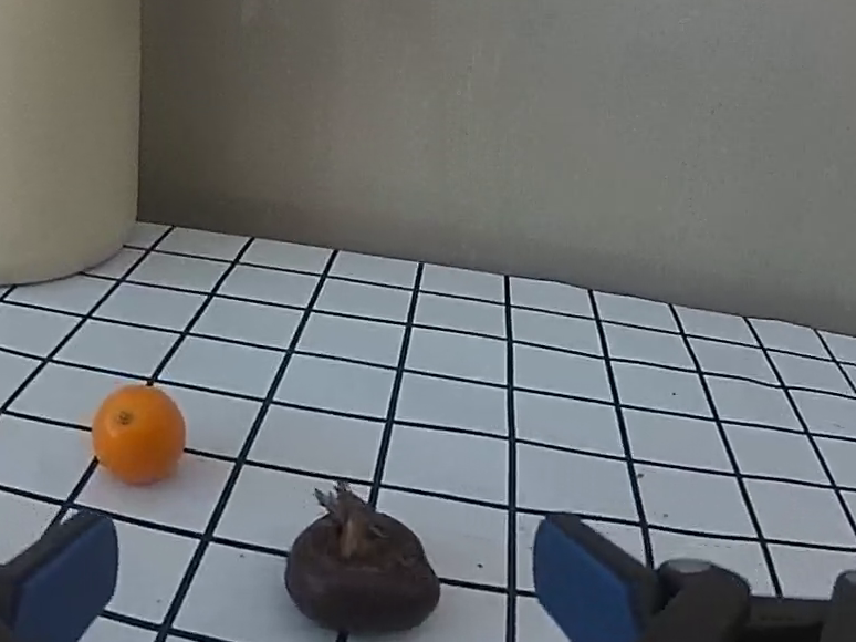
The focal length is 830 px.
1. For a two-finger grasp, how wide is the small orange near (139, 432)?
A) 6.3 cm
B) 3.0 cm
B
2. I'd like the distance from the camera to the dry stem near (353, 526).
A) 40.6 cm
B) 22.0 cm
B
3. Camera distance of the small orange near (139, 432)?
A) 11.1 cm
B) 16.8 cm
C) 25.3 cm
C
